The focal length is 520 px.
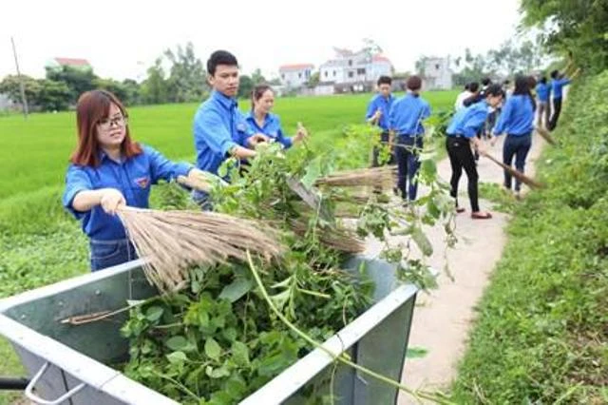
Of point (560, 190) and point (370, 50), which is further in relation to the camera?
point (370, 50)

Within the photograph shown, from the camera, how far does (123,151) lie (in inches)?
93.1

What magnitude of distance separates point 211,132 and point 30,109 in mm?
50442

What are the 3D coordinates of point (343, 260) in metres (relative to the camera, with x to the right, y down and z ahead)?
(0.15, 0.23, 2.04)

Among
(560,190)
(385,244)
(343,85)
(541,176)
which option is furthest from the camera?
(343,85)

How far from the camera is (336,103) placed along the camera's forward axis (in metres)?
38.8

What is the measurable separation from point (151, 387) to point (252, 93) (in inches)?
113

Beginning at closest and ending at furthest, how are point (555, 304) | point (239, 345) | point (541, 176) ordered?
1. point (239, 345)
2. point (555, 304)
3. point (541, 176)

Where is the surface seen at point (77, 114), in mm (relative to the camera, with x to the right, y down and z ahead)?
(-965, -374, 2221)

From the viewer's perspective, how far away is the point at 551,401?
2.32 meters

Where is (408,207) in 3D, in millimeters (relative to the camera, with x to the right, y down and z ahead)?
(395, 20, 1961)

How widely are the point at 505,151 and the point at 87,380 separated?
19.8 feet

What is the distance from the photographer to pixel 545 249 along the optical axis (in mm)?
3994

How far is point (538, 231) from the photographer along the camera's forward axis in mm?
4762

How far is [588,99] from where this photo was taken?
8.52 meters

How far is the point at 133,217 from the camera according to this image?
175 centimetres

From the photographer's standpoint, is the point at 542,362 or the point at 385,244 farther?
the point at 542,362

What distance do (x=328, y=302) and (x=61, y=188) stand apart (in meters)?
7.36

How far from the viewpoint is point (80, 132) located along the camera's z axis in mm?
2230

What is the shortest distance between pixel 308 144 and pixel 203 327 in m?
0.77

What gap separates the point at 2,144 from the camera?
17250 mm

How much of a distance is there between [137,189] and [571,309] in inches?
95.2

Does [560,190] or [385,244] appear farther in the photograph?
[560,190]
